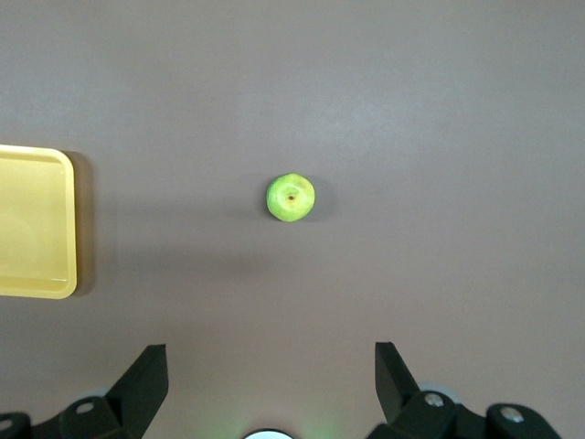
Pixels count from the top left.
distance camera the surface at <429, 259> 64.5 cm
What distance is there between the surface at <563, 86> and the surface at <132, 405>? 75.1 cm
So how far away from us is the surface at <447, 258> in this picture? 64.4 cm
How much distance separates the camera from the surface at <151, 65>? 58.5 cm
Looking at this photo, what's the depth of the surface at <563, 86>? 59.0 cm
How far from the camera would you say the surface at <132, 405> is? 11.7 cm
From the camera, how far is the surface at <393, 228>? 63.4 cm
